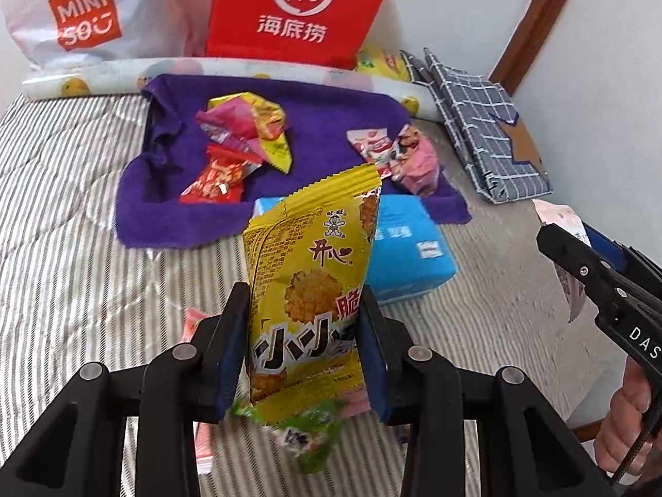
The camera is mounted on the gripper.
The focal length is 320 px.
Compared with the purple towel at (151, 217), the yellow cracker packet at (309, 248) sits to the right in the photo.
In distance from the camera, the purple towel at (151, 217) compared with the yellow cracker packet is farther.
